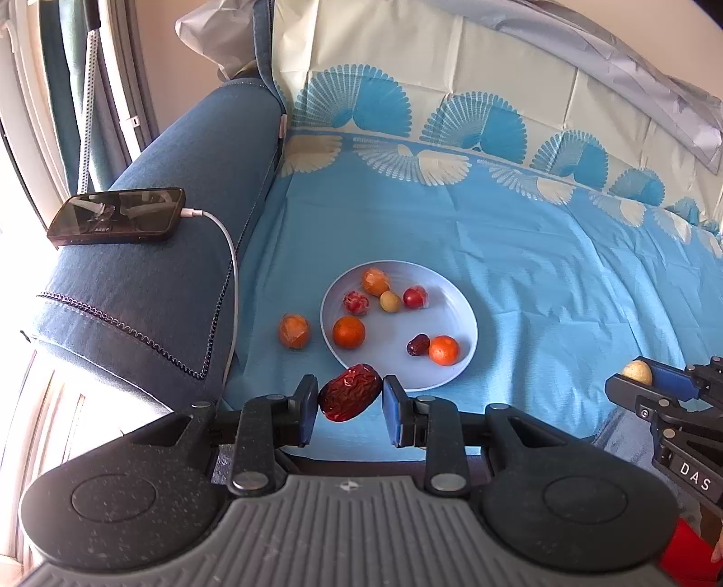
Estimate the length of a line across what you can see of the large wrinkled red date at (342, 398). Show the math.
Physical span ≈ 2.9 cm
Endpoints: (322, 412), (378, 374)
Apparent span = √((378 - 322)² + (412 - 374)²) = 68 px
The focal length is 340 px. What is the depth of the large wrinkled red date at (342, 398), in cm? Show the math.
Depth = focal length · physical span / apparent span = 340 · 2.9 / 68 = 14.5 cm
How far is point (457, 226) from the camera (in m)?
0.57
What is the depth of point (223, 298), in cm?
37.8
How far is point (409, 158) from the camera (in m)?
0.69
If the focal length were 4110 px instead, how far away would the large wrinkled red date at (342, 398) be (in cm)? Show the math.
Depth = focal length · physical span / apparent span = 4110 · 2.9 / 68 = 175.3 cm
